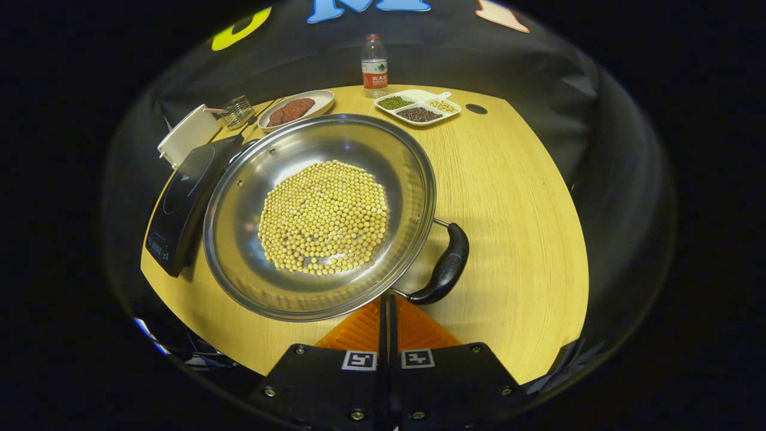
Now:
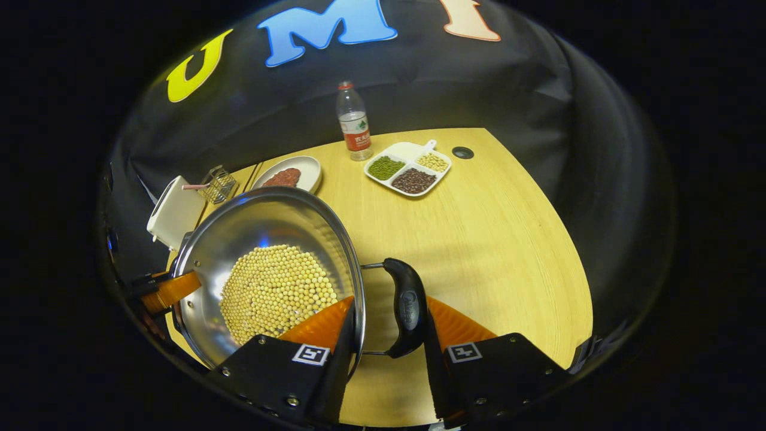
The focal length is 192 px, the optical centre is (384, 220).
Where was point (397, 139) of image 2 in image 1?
[413, 87]
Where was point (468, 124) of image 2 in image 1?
[488, 93]
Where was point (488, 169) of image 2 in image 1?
[497, 125]
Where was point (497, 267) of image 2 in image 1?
[489, 203]
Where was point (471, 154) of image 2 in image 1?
[484, 112]
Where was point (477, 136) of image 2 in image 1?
[496, 103]
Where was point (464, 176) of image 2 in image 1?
[471, 123]
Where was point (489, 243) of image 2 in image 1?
[484, 179]
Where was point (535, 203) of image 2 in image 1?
[540, 164]
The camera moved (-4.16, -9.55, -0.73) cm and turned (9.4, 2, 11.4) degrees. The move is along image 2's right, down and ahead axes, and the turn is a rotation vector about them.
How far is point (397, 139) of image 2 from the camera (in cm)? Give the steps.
Match in image 1: (413, 87)
Lens distortion: too large to triangulate
Depth ~ 49.1 cm
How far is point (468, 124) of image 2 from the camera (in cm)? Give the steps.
Match in image 1: (488, 93)
Lens distortion: too large to triangulate
Depth ~ 48.1 cm
